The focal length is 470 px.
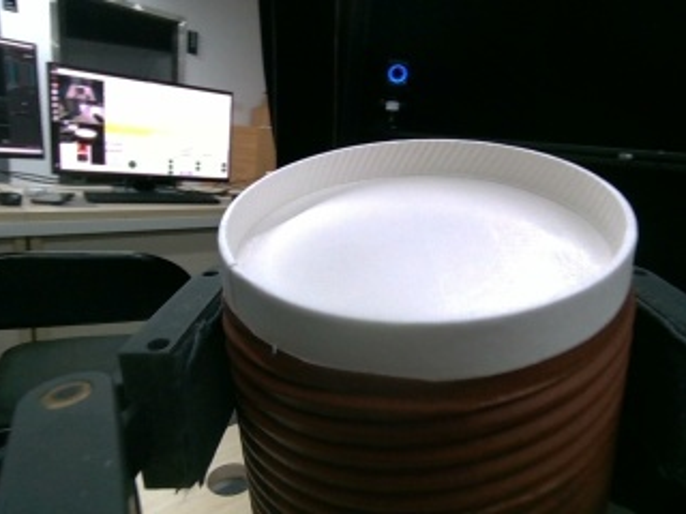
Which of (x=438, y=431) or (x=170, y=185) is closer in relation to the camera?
(x=438, y=431)

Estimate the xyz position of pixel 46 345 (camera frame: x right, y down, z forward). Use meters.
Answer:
(-0.763, 0.229, 1.243)

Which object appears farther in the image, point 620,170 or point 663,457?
point 620,170

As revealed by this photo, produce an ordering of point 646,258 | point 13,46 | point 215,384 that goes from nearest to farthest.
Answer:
point 215,384
point 646,258
point 13,46

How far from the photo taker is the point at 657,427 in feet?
0.253

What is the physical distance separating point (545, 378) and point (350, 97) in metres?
1.520

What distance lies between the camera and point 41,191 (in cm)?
157.3

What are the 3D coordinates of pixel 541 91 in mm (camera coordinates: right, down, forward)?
(487, -408, 1110)

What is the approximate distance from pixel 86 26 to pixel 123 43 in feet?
0.714

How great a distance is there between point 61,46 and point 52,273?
8.925 feet

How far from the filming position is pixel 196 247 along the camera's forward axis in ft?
5.426

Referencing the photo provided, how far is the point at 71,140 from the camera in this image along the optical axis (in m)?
1.662

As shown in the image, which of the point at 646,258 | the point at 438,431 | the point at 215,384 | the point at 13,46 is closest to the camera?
the point at 438,431

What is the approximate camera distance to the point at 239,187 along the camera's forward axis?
208.8 cm

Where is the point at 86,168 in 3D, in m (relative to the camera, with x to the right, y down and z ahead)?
(-0.910, -0.317, 1.713)

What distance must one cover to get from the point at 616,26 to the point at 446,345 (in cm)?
118.1

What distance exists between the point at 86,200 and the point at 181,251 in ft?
1.131

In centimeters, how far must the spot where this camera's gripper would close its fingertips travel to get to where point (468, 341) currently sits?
5.5

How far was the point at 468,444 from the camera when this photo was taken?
61 mm

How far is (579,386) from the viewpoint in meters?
0.063

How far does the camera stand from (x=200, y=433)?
0.257ft

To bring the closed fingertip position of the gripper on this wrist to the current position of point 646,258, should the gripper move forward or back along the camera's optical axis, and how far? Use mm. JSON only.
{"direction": "forward", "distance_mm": 876}

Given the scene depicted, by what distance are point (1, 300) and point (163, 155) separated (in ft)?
3.410

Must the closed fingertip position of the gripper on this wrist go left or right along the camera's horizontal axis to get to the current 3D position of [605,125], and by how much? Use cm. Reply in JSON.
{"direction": "right", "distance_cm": 57.8}

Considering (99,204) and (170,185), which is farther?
(170,185)

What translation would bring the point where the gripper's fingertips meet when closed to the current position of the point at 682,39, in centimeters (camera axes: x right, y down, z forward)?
(65.6, -43.9, 76.0)

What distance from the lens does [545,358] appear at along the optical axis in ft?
0.196
